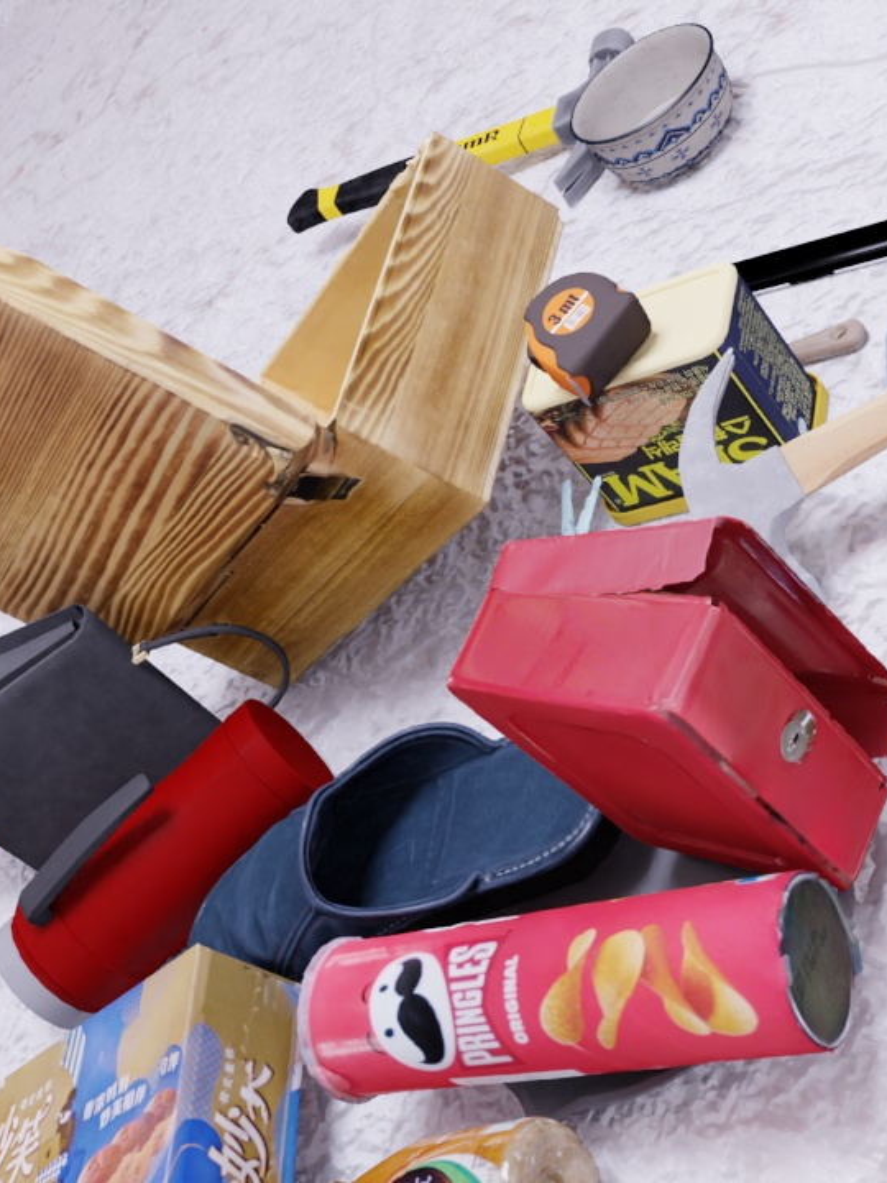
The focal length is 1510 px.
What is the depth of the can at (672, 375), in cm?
82.5
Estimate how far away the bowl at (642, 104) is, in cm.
106.0
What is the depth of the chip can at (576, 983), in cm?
61.8
